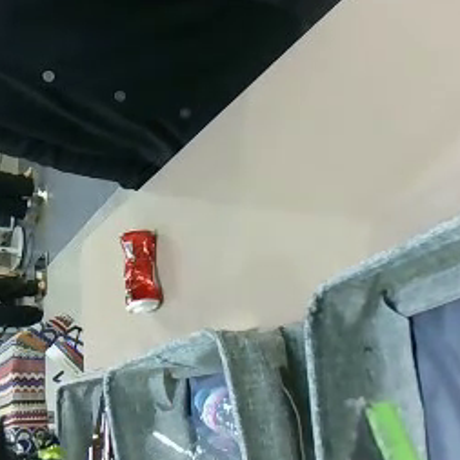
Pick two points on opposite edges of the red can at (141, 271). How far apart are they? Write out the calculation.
Real size ≈ 12.4 cm
Edge pixels: (138, 231), (145, 312)
Apparent size = √((145 - 138)² + (312 - 231)²) = 81 px
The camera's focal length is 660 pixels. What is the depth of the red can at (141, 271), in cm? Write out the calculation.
Distance from the camera = focal length × real size / apparent size = 660 × 12.4 / 81 = 101.0 cm
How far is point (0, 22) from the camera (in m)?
0.816
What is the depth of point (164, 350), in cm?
69.1
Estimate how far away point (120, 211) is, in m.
1.150
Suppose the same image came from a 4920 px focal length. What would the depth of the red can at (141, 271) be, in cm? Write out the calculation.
Distance from the camera = focal length × real size / apparent size = 4920 × 12.4 / 81 = 753.2 cm
